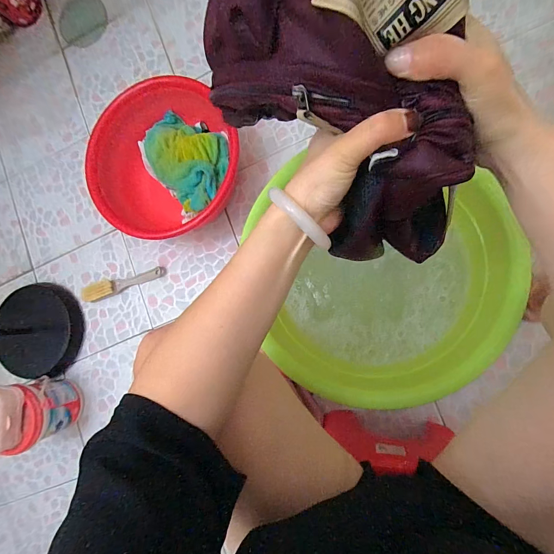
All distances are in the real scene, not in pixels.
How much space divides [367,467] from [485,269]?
0.406 meters

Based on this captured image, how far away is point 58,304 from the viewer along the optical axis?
37.40 inches

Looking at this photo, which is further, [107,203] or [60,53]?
[60,53]

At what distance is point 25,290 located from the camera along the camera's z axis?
962 mm

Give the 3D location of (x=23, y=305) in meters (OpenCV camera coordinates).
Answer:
(-0.712, 0.085, 0.945)

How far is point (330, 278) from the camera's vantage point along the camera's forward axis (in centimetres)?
67.3

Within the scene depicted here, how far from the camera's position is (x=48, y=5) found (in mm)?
997

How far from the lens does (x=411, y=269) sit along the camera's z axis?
0.644m

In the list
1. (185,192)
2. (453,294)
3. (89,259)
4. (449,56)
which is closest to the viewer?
(449,56)

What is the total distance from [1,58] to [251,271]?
127.2cm

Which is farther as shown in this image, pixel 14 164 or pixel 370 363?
pixel 14 164

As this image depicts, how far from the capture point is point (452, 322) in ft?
1.959

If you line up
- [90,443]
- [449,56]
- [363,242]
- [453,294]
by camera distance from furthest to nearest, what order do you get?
[453,294]
[363,242]
[90,443]
[449,56]

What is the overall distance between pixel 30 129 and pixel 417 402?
1.257 m

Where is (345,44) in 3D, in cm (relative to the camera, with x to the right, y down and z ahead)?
(4.4, -14.3, 20.0)

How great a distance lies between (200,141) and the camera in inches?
30.39

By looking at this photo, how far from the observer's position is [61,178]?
0.973 metres

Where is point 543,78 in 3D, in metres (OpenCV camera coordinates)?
(0.597, -0.440, 0.688)

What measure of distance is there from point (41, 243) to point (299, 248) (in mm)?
975

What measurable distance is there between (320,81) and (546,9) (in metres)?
0.859

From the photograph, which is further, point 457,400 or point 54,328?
point 54,328

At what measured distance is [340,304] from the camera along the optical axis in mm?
664

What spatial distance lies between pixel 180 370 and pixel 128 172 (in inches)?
28.97
